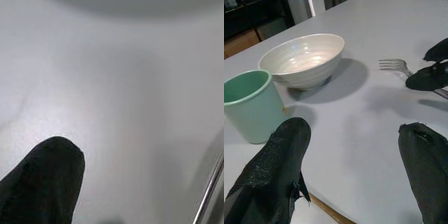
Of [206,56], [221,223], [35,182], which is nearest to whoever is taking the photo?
[35,182]

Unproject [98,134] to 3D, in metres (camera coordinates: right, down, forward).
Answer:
(-0.005, 0.010, 0.145)

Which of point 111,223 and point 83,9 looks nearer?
point 111,223

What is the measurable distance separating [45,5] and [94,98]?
0.060 m

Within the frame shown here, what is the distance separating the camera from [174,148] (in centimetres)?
13.7

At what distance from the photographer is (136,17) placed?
0.171 meters

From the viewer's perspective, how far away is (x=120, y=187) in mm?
132

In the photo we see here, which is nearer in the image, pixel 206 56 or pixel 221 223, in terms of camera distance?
pixel 221 223

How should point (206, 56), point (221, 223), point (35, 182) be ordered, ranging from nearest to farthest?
point (35, 182) → point (221, 223) → point (206, 56)

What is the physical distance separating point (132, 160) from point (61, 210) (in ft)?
0.180

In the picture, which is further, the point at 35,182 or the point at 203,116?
the point at 203,116

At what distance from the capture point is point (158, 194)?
0.129m

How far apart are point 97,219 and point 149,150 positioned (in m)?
0.033

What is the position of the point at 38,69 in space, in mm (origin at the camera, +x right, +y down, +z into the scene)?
(-32, -18, 164)

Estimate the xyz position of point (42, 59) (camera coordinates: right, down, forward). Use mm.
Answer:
(-31, -23, 167)

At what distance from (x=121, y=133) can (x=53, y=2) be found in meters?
0.080

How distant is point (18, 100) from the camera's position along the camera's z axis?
0.158 meters

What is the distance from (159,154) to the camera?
5.39 inches

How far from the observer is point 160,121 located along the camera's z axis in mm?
144

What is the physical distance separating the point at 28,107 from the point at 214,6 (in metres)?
0.100

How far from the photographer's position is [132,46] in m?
0.163

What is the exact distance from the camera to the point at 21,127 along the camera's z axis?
5.95 inches
